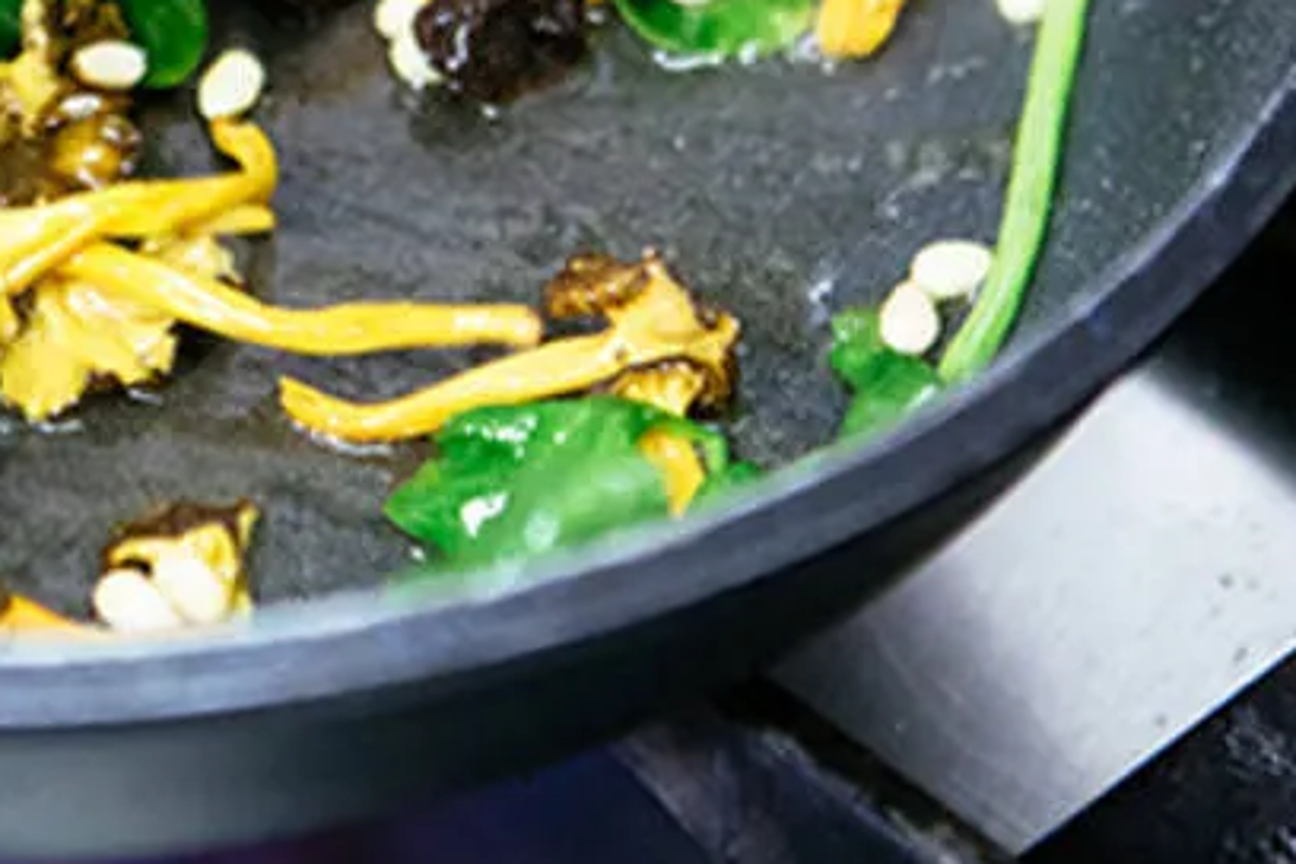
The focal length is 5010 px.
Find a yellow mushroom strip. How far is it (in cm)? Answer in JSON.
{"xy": [532, 366], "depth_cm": 48.7}
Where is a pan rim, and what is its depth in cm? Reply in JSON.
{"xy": [284, 633], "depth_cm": 39.6}
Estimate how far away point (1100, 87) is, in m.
0.520
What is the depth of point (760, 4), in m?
0.535
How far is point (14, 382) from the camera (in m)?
0.493
